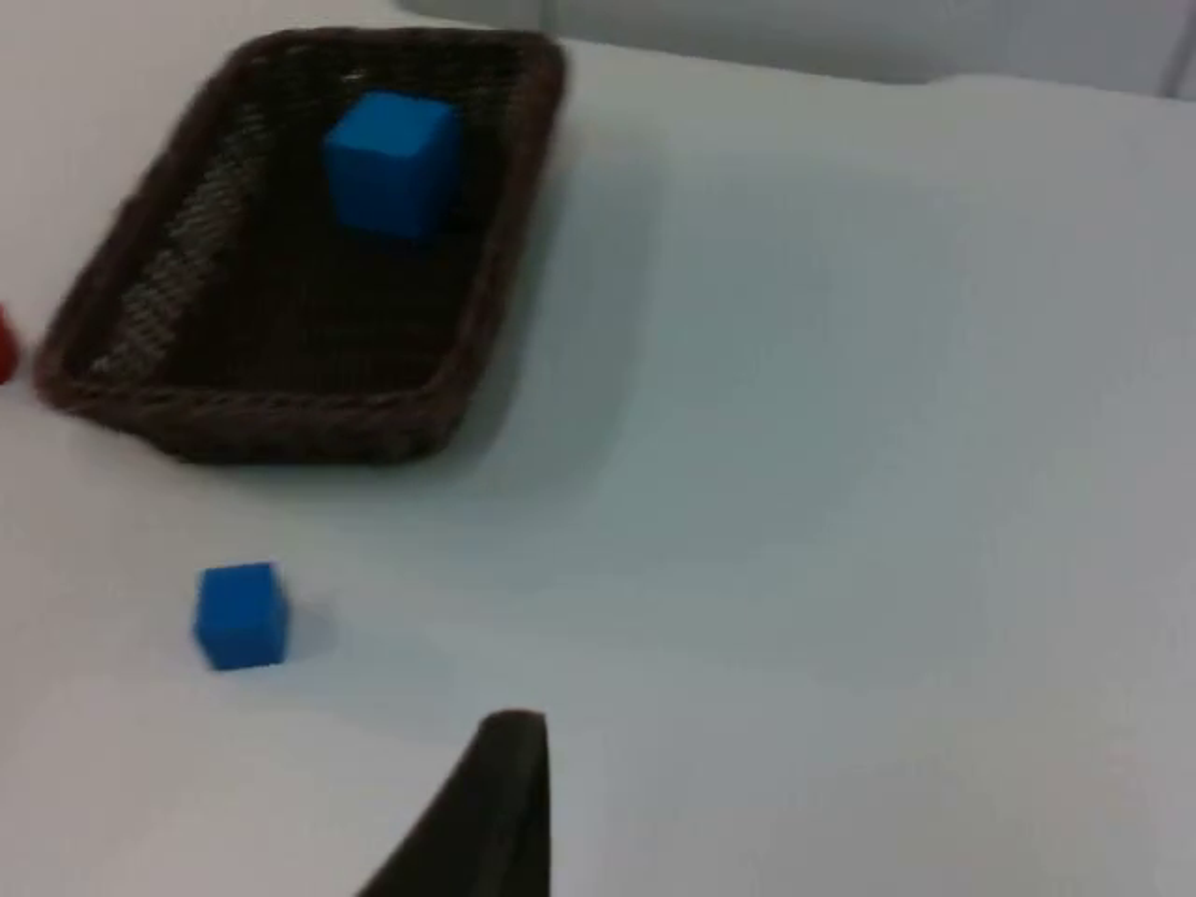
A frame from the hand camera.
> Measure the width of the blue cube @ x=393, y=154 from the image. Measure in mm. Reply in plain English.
To grasp the blue cube @ x=393, y=154, the gripper must open about 71mm.
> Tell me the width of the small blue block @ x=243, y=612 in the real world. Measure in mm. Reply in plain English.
A grasp on the small blue block @ x=243, y=612 requires a jaw opening of about 34mm.
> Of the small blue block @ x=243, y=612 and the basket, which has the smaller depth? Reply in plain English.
Looking at the small blue block @ x=243, y=612 and the basket, the camera sits closer to the small blue block.
